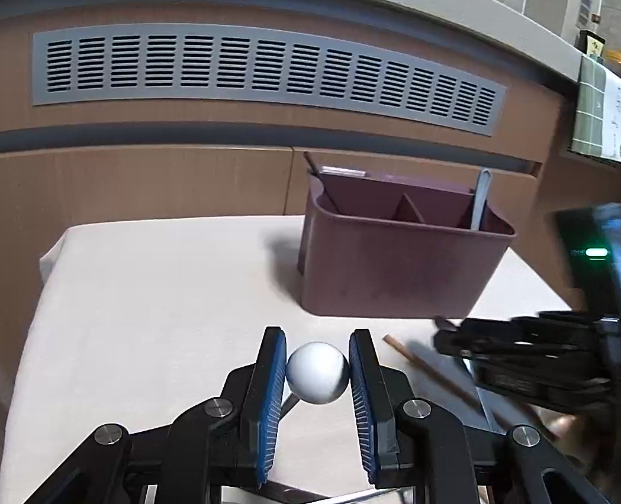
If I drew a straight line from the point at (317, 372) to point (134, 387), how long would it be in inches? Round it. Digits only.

7

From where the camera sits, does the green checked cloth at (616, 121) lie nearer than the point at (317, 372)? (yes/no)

no

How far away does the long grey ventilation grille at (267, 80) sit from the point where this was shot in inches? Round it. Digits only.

14

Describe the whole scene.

A black gripper holds a white ball above a table with a white cover. A dark maroon divided container stands on the table with a few utensils in it, and more long, thin items lie nearby. Behind are brown wood-look panels with a grey vent, and another black robotic-looking device is at the right.

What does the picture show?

A gripper holding a white ball over a white-covered table, near a maroon utensil container.

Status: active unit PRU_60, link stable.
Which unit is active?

PRU_60

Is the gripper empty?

No, it has a white ball between its fingers.

